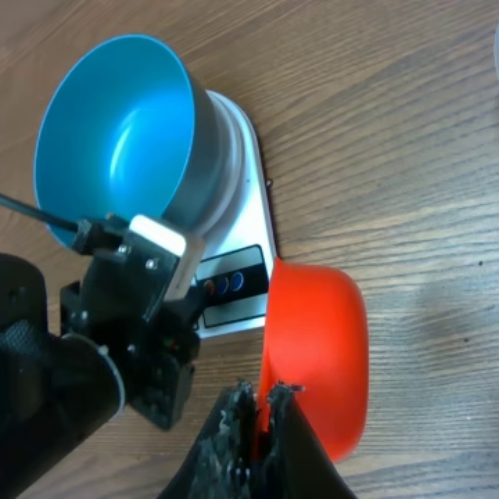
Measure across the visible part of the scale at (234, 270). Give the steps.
Actual size: about 18.6 cm
Opposite edges: (233, 331), (240, 108)
Apparent size = sqrt((240 - 233)^2 + (331 - 108)^2) = 223 px
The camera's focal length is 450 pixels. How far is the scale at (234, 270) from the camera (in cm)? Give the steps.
Depth = focal length * actual size / apparent size = 450 * 18.6 / 223 = 37.5 cm
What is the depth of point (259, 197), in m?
0.360
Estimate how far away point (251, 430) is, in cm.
7.8
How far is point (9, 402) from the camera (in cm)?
18.5
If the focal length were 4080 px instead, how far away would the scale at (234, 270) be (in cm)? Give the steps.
Depth = focal length * actual size / apparent size = 4080 * 18.6 / 223 = 340.3 cm
